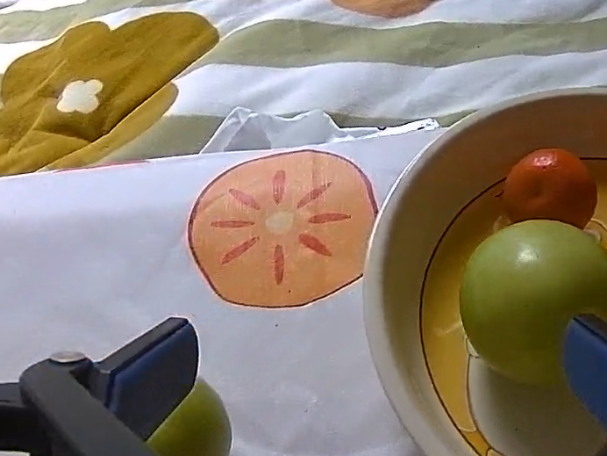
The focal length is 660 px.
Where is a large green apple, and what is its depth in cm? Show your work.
Pixel: (539, 272)
Edges: (477, 350), (598, 243)
Size in the image = sqrt((598 - 477)**2 + (350 - 243)**2) = 162 px
Physical size ~ 5.2 cm
Distance from the camera = focal length * physical size / size in the image = 660 * 5.2 / 162 = 21.2 cm
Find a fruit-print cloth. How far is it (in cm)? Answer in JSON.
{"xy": [72, 260], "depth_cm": 26.6}
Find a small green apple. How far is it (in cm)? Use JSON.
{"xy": [194, 438], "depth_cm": 17.6}
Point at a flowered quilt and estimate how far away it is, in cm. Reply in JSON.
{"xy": [76, 10], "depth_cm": 72.9}
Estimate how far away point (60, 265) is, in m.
0.26
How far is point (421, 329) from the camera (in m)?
0.23
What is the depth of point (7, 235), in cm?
27.5
